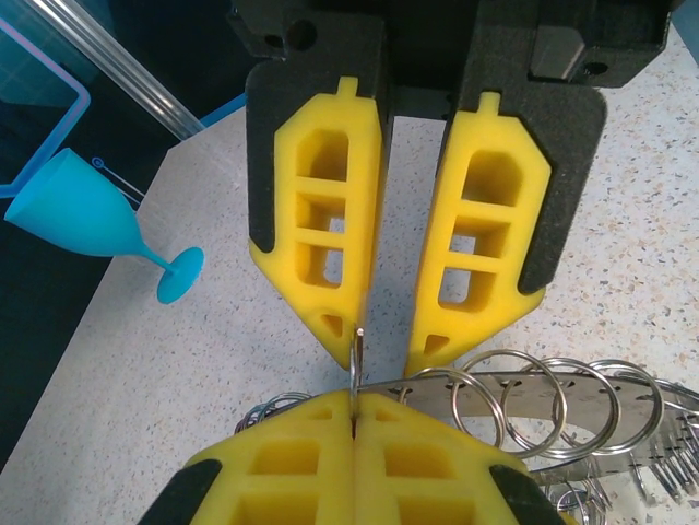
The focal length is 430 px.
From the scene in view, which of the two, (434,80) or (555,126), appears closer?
(555,126)

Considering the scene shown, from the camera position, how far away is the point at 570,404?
4.50 inches

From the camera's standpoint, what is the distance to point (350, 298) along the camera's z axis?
93 mm

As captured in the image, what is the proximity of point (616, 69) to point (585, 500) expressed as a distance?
164 millimetres

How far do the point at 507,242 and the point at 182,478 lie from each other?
6.9 centimetres

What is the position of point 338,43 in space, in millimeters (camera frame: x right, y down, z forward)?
(-2, -41, 80)

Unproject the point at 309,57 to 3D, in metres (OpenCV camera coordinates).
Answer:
(-0.008, -0.039, 0.081)

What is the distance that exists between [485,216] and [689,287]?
0.594 feet

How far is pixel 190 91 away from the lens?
753 mm

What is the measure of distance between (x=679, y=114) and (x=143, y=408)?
471 mm

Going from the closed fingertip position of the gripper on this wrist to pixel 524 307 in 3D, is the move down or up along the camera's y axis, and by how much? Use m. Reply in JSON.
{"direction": "up", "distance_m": 0.025}

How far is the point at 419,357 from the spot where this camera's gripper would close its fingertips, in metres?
0.020

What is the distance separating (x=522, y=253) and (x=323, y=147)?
46 mm

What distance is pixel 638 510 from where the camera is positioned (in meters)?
0.169

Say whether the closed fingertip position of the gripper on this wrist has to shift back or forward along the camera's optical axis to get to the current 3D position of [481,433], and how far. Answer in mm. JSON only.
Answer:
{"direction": "forward", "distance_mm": 124}

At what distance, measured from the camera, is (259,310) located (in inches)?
14.76

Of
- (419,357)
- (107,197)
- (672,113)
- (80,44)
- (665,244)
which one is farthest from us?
(80,44)

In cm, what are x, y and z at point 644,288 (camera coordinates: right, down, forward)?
(14.8, 1.3, 21.1)

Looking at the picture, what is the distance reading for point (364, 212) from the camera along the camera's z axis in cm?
8.7

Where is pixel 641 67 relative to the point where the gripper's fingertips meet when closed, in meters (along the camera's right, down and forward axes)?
(0.066, -0.079, 0.004)

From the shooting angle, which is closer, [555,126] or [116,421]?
[555,126]

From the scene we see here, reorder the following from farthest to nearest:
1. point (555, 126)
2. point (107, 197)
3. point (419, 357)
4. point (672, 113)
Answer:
1. point (107, 197)
2. point (672, 113)
3. point (419, 357)
4. point (555, 126)

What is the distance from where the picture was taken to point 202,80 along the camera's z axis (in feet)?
2.405

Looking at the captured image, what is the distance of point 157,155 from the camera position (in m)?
0.755

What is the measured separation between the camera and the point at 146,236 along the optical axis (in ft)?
2.010

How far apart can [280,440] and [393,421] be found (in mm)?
21

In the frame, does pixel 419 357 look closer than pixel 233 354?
Yes
